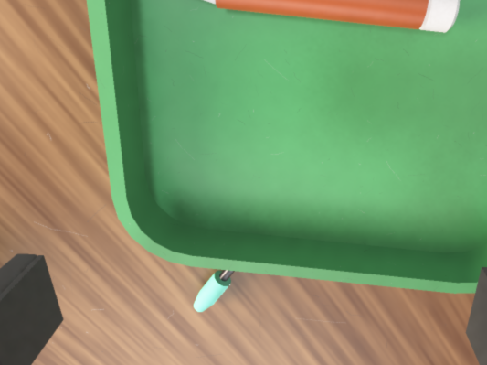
Tell me how much farther the gripper must advance to line up with the plug. Use a full sentence.
Looking down the gripper's axis, the fingertips are behind the plug by 2.4 inches.
So is the tray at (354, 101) closer to the fingertips, or the surface at (45, 142)? Use a full sentence.
The hand is nearer to either the tray or the surface at (45, 142), and that one is the tray.
The plug — left of the gripper or not? (Y/N)
Y
